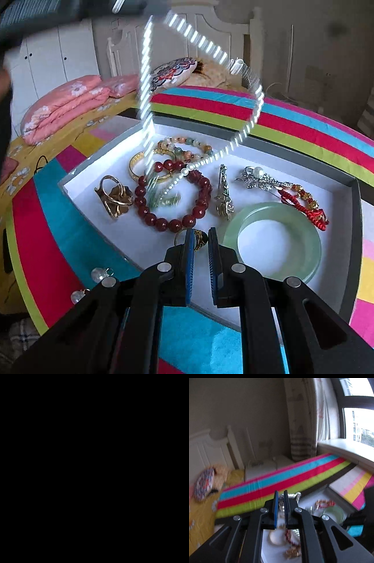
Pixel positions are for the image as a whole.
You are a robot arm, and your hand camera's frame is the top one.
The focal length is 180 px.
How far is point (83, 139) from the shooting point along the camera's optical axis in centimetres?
32.0

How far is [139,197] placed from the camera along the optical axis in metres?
0.17

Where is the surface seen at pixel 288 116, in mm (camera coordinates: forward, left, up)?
(303, -207, 148)

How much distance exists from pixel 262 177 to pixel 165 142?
0.457 ft

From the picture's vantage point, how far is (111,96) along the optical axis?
1140 mm

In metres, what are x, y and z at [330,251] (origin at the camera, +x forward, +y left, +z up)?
(0.112, -0.126, -0.058)

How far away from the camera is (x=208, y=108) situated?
1.124ft

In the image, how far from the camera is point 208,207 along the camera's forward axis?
0.17 metres

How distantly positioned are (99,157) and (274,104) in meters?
0.39

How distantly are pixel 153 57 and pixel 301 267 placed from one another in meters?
1.59

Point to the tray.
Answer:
(355, 201)

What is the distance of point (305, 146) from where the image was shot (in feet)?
0.74

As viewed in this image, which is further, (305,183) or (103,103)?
(103,103)

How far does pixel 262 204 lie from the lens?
0.14 m

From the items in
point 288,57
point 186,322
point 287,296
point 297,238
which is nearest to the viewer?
point 287,296

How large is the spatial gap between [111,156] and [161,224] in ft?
0.44

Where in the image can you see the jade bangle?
[273, 213]

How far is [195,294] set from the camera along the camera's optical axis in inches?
4.44

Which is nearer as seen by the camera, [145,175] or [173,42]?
[145,175]
